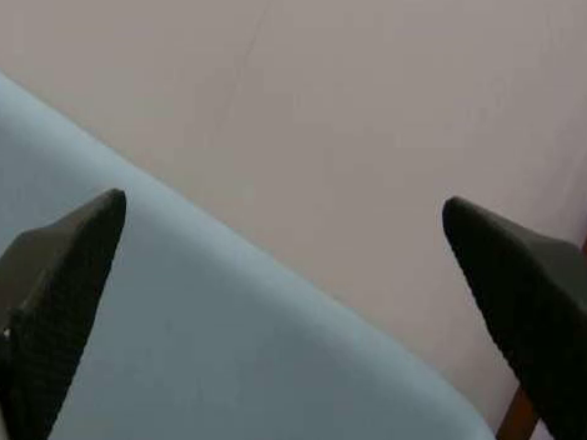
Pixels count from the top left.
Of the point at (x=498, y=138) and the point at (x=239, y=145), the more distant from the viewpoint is the point at (x=498, y=138).
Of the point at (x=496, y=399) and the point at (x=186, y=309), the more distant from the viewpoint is the point at (x=496, y=399).
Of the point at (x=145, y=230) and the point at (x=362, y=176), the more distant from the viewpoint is the point at (x=362, y=176).
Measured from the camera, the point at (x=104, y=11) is 595 mm away.
